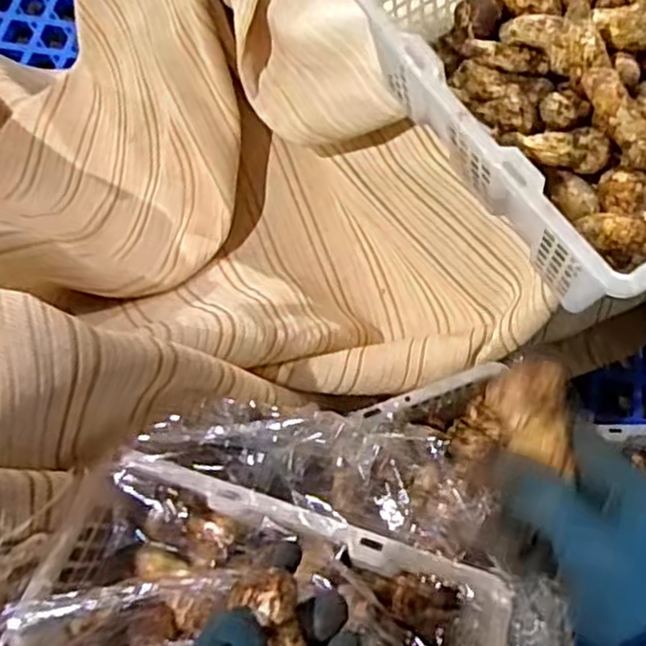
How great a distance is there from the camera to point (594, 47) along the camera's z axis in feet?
1.786

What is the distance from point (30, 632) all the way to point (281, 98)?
543 mm

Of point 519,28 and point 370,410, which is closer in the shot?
point 519,28

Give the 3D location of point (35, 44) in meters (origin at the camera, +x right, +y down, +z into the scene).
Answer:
(-0.616, -0.622, 1.597)

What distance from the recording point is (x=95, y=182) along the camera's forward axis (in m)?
1.076

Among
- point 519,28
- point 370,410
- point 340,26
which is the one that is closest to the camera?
point 519,28

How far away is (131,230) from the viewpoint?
38.96 inches

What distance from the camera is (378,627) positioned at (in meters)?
0.608

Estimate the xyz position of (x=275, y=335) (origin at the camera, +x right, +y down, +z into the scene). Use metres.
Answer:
(-0.041, 0.007, 0.725)

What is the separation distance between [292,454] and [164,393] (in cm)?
12.4

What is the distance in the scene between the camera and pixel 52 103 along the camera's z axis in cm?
114.1

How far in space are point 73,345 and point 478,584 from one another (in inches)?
13.59

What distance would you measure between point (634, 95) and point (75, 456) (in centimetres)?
57.3

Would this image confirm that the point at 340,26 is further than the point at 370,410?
No

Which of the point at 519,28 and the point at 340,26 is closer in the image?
the point at 519,28

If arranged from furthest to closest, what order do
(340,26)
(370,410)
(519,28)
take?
(370,410), (340,26), (519,28)

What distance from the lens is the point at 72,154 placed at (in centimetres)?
110.8

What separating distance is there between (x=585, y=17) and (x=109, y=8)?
747mm

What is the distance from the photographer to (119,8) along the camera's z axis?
1.013m

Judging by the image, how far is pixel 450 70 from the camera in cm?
63.6

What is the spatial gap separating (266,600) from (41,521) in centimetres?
26.7

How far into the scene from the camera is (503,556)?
0.368m

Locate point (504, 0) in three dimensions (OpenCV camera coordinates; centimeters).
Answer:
(16.9, -30.0, 59.6)
